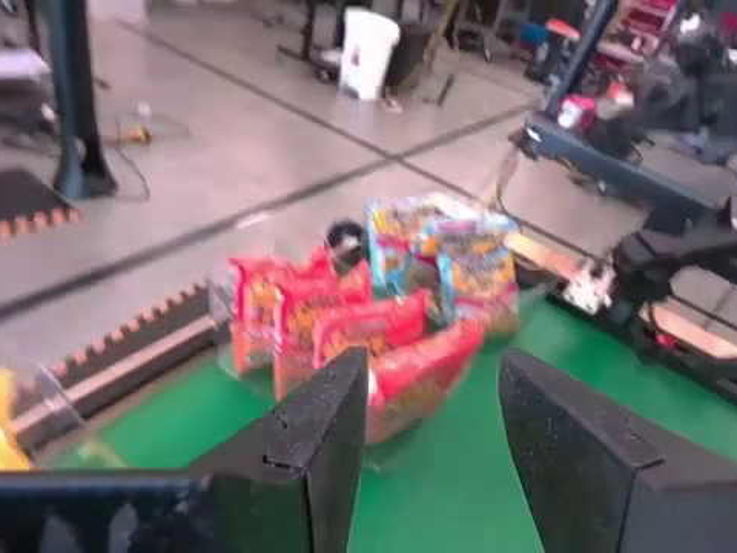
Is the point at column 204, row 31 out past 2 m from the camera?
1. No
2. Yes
2.
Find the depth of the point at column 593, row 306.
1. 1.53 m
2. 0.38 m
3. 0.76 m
3.
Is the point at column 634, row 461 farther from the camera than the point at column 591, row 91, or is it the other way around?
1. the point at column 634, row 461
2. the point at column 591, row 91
2.
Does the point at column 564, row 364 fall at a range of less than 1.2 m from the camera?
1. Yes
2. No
1.
